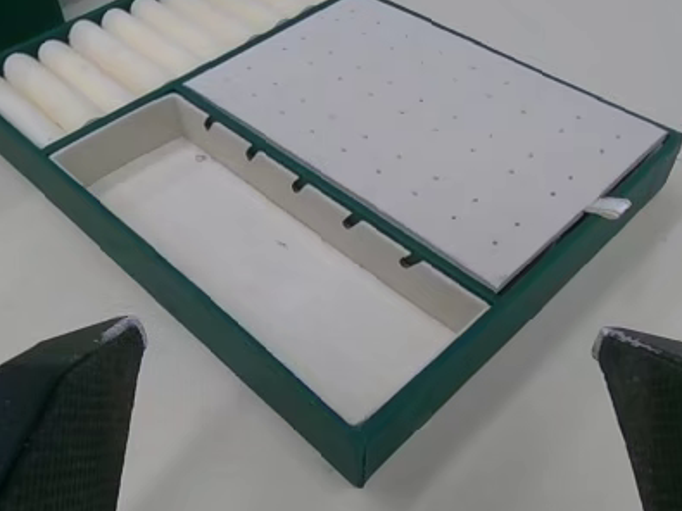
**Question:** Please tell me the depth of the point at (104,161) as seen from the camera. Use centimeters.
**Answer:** 23.2 cm.

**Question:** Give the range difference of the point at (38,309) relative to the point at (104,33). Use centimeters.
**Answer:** -6.8 cm.

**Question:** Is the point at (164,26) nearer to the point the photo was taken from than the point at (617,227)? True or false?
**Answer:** False.

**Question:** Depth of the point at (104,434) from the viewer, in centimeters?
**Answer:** 8.2 cm.

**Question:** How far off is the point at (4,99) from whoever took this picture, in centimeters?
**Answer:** 23.9 cm.

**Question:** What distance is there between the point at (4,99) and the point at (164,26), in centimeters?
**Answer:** 7.1 cm.

